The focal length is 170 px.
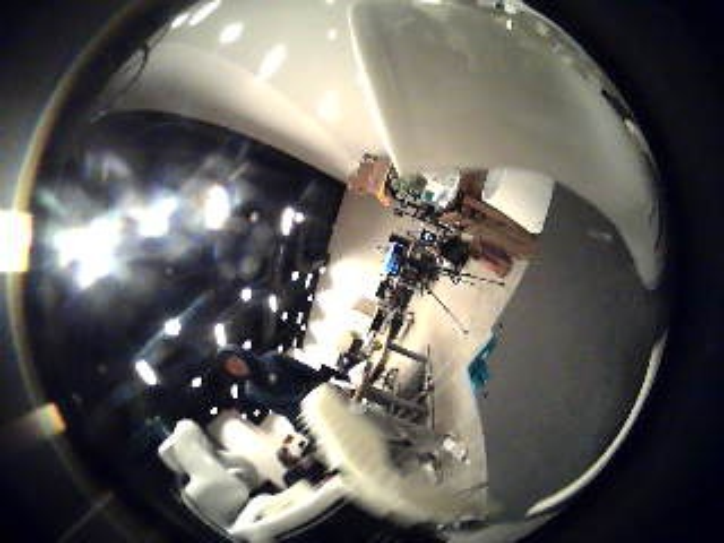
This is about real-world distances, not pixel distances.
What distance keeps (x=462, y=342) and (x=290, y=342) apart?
261.87 inches

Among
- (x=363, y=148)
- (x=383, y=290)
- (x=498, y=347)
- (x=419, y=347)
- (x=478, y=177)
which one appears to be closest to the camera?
(x=498, y=347)

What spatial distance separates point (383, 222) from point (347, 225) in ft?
4.63

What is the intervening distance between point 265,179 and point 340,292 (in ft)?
14.77

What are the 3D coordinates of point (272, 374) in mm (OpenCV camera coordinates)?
(-613, 739, 986)

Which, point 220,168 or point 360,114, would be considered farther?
point 220,168

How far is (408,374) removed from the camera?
96.67 inches

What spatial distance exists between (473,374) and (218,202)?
3.39m

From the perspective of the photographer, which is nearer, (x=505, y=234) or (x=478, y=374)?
(x=478, y=374)

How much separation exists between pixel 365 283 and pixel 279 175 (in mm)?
4237

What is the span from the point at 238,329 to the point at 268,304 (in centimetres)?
111.0

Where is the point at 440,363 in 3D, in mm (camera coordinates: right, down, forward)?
(964, 1150, 1794)

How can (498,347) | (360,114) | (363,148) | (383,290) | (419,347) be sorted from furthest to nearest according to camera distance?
(383,290), (419,347), (363,148), (360,114), (498,347)

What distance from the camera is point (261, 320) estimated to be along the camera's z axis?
4562mm

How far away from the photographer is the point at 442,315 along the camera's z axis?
2.44m

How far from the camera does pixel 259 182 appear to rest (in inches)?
117.97

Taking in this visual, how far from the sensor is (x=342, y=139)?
1709mm

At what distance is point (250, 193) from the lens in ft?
9.60

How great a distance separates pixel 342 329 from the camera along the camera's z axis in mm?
6302

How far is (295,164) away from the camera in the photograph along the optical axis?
11.804 feet

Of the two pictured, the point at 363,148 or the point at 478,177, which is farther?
the point at 363,148

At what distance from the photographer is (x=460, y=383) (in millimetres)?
1243

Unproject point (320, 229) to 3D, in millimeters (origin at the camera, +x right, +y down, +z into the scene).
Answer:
(-1389, -1338, 5696)
